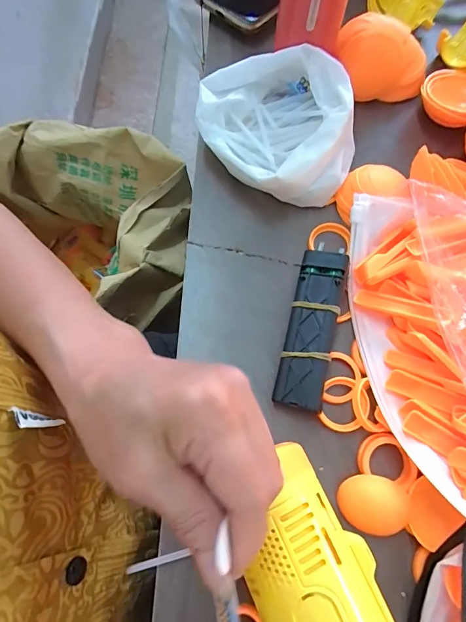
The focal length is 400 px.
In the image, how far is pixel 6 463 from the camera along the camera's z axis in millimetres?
165

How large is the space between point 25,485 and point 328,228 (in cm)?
25.5

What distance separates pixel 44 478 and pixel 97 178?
1.750 feet

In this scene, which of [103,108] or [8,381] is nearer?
[8,381]

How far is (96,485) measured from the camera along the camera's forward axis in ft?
0.739

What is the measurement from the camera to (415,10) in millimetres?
377

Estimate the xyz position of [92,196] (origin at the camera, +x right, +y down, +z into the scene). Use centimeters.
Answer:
(-22.5, -18.3, 63.5)

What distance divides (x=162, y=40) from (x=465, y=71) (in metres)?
1.448

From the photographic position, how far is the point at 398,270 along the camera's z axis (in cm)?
27.7

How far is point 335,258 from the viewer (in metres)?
0.271

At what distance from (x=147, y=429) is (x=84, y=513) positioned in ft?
0.359

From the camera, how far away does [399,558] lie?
239 mm

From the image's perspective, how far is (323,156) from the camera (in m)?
0.288

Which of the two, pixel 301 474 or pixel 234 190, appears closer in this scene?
pixel 301 474

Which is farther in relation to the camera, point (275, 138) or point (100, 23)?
point (100, 23)

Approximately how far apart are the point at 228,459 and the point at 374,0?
44.2 cm

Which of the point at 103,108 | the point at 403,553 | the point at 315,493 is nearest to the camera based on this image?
the point at 315,493

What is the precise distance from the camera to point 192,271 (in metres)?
0.300

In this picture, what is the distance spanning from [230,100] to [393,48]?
0.464 ft

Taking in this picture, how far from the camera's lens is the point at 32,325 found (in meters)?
0.193

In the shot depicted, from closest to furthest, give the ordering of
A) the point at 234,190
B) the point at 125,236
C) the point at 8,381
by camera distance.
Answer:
the point at 8,381 → the point at 234,190 → the point at 125,236

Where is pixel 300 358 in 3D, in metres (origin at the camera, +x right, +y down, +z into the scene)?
(0.044, 0.031, 0.258)

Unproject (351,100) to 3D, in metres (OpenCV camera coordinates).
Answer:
(0.087, -0.155, 0.291)
